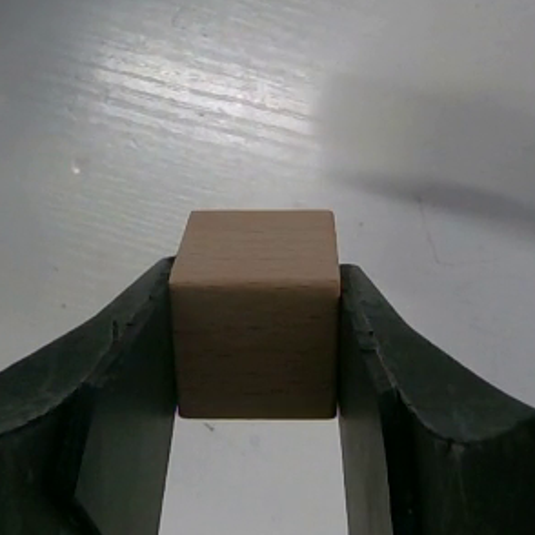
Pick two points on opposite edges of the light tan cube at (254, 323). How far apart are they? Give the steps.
True span ≈ 4.0 cm
Edge pixels: (254, 211), (254, 417)
Span in pixels = 417 − 211 = 206 px
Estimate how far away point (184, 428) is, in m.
0.247
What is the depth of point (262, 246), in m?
0.135
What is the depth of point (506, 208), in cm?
18.8
